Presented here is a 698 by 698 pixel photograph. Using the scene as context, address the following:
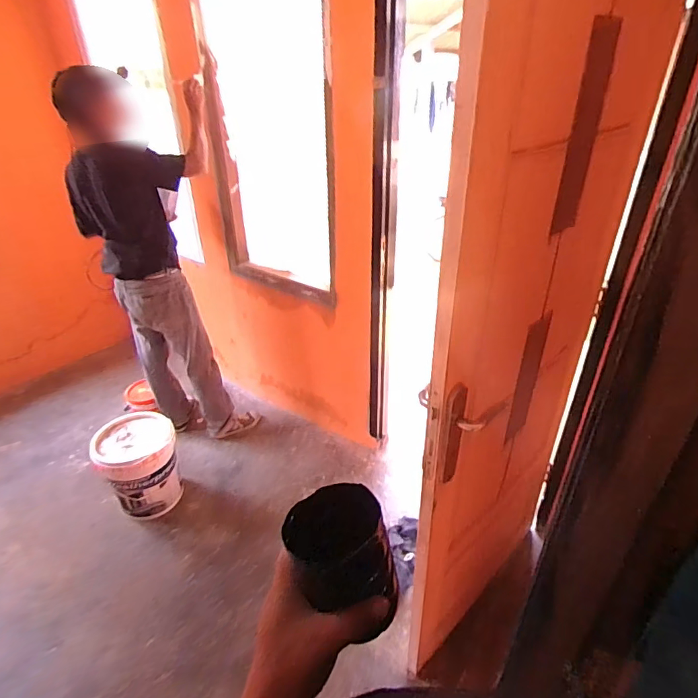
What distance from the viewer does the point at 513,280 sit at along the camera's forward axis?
81.7cm

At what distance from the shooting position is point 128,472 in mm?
1525

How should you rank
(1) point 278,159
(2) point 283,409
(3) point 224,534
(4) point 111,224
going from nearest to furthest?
(4) point 111,224
(3) point 224,534
(1) point 278,159
(2) point 283,409

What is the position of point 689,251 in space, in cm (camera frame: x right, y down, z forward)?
(21.1, -6.0, 28.4)

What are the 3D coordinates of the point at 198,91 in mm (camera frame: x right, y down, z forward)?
(-517, -881, 1566)

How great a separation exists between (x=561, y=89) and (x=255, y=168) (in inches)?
51.66

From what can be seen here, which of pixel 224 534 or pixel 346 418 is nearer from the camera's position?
pixel 224 534

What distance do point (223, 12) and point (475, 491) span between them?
1683 millimetres

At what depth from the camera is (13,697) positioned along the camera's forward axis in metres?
1.22

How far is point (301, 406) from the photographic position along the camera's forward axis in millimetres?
1982

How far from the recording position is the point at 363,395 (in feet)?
6.19

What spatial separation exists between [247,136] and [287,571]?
5.559ft

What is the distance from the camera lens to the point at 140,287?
5.144ft

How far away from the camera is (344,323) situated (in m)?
1.79

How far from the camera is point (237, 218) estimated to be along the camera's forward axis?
5.959ft

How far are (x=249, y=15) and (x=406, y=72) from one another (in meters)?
0.63

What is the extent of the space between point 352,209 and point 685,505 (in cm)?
138.0

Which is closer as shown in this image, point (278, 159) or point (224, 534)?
point (224, 534)

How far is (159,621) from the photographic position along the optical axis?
55.20 inches

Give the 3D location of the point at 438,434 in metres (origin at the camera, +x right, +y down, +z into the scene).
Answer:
(0.167, 0.159, 0.850)

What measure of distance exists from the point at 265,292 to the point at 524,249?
1.25 meters

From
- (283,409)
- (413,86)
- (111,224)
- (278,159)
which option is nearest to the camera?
(413,86)

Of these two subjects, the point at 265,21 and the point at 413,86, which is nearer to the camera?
the point at 413,86
